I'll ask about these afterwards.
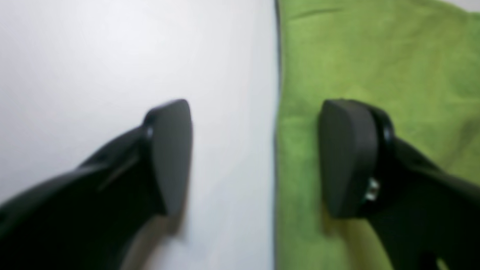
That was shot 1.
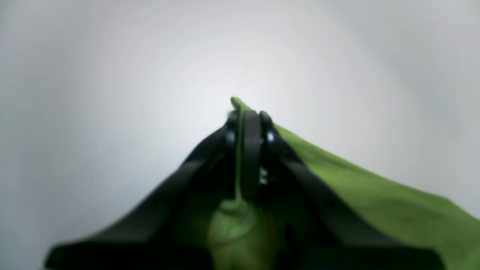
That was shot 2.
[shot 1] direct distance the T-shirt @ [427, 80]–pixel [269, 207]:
11cm
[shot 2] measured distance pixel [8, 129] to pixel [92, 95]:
6cm
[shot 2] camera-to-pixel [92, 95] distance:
14cm
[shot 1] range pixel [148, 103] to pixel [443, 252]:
12cm
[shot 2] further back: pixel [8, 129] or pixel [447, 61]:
pixel [447, 61]
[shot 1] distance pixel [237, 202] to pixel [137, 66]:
8cm
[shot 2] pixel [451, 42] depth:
17cm
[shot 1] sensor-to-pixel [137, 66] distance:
14cm
